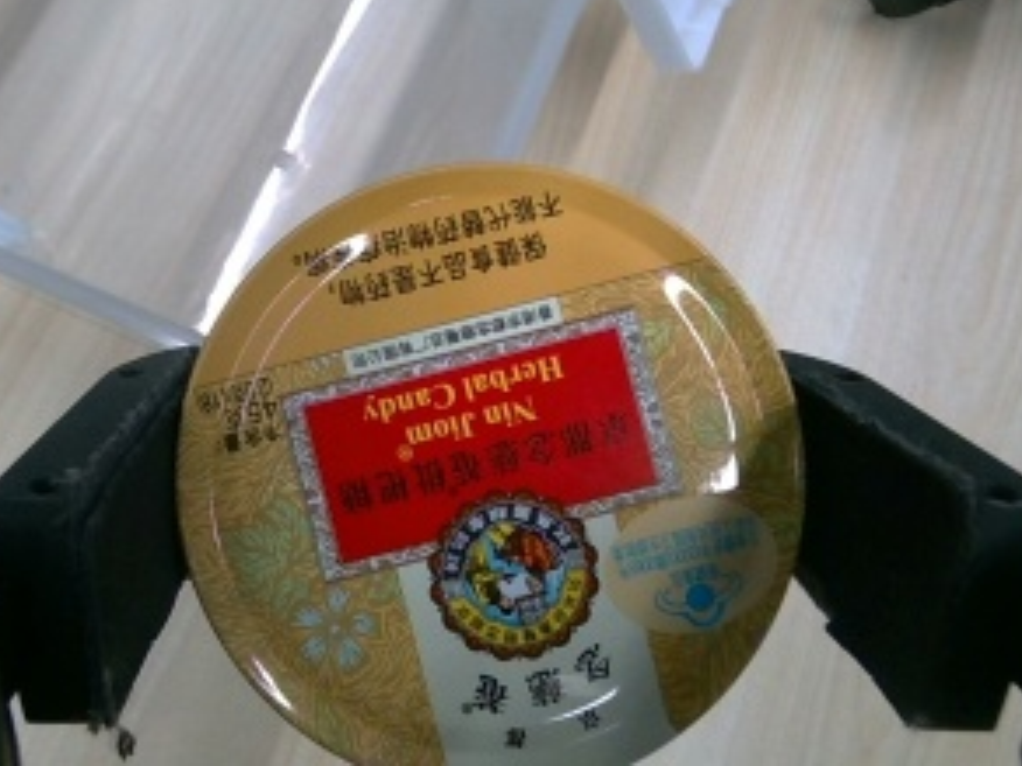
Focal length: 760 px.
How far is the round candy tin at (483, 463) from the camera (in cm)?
8.1
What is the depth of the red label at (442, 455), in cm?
8.0
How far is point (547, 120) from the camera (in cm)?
26.3
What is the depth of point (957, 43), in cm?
27.0
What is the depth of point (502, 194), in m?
0.082
